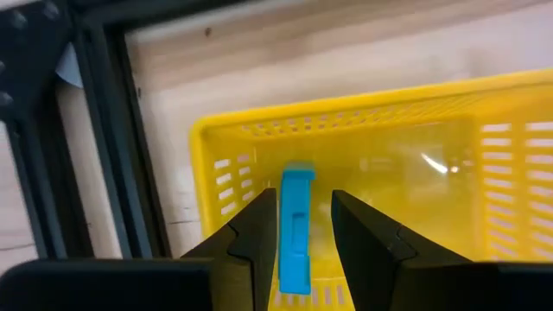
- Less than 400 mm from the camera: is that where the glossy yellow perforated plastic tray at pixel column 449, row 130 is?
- Yes
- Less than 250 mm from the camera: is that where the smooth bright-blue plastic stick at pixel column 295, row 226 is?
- Yes
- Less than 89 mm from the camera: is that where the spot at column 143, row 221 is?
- No
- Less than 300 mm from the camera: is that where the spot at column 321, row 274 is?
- Yes
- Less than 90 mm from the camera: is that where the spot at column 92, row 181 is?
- No
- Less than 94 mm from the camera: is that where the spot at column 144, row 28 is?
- No
